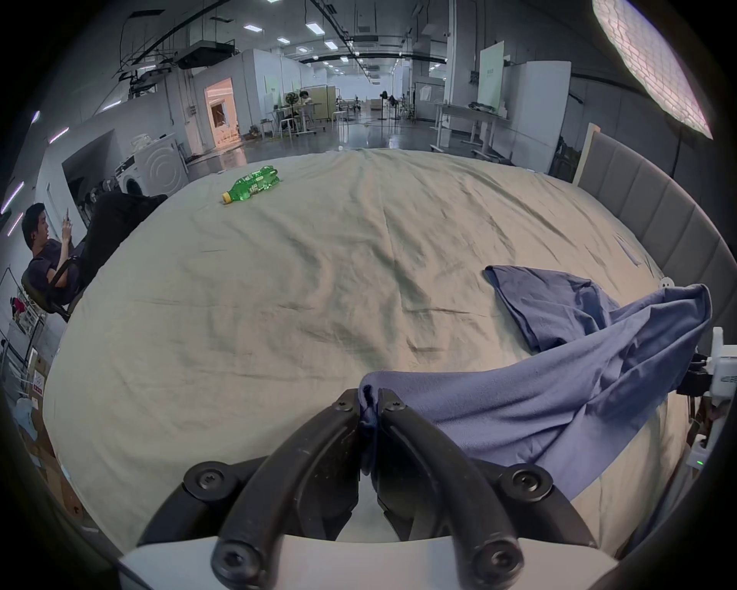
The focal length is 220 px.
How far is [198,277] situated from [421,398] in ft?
1.12

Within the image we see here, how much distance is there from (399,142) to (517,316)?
3.89 metres

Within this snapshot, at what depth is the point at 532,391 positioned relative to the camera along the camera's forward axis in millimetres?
146

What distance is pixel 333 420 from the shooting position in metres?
0.08

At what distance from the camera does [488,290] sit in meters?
0.25

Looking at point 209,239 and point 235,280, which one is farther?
point 209,239

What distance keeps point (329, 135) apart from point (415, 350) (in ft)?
16.06

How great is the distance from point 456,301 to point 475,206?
0.28 meters

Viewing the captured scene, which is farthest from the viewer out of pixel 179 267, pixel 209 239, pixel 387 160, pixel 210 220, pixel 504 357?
pixel 387 160

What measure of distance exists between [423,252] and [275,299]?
20.2cm

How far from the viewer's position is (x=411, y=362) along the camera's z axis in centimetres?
19.2

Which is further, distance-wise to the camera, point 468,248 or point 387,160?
point 387,160

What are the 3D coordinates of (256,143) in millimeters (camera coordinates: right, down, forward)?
(-2639, -3605, 3926)

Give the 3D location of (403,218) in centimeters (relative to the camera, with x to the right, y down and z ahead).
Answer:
(6.0, -13.2, 35.5)

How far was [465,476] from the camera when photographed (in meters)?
0.04

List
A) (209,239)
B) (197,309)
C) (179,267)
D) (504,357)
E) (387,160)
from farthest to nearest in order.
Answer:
(387,160) → (209,239) → (179,267) → (197,309) → (504,357)

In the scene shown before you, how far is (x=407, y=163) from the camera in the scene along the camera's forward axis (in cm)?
58.5

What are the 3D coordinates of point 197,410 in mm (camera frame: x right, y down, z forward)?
(-167, 112, 150)

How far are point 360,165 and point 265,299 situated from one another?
517 millimetres

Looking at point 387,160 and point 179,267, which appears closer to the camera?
point 179,267

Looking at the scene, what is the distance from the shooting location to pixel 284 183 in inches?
19.95

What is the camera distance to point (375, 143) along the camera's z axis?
302.5 centimetres

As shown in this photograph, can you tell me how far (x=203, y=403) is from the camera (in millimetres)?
156
